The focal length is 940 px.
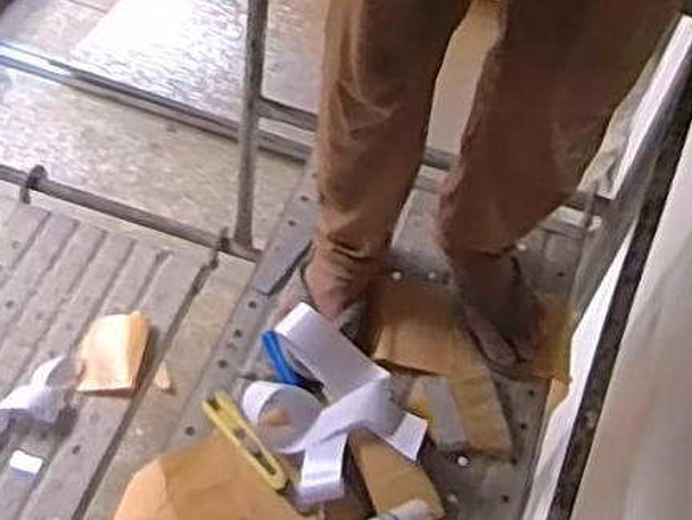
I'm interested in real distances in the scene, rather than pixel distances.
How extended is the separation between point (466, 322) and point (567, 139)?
402 mm

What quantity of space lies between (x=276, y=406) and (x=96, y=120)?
5.126ft

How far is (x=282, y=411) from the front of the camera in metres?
1.173

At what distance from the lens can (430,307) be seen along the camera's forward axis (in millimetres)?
1265

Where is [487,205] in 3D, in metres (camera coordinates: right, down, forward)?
(0.166, -0.065, 1.128)

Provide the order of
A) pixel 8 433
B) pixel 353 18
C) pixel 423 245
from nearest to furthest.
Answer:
pixel 353 18 < pixel 423 245 < pixel 8 433

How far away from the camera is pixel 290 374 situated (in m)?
1.191

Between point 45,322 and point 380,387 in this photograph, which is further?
point 45,322

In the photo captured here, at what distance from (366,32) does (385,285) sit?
535 mm

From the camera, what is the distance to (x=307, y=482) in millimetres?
1115

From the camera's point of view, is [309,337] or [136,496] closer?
[136,496]

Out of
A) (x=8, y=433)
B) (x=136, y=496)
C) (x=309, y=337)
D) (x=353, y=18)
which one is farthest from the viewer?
(x=8, y=433)

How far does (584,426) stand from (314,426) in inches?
13.22

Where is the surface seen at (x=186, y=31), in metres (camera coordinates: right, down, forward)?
(-0.481, -0.695, 2.774)

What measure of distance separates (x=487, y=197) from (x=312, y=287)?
259mm

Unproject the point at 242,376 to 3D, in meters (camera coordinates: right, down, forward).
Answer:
(-0.131, 0.145, 1.188)

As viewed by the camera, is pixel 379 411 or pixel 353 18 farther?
pixel 379 411

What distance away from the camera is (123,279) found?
5.543 feet

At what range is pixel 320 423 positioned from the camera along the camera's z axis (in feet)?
3.752

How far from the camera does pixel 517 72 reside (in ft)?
3.031

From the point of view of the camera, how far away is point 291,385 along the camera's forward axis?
118.6 cm

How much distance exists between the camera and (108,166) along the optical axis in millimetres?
2434

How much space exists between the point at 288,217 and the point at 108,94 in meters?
1.365
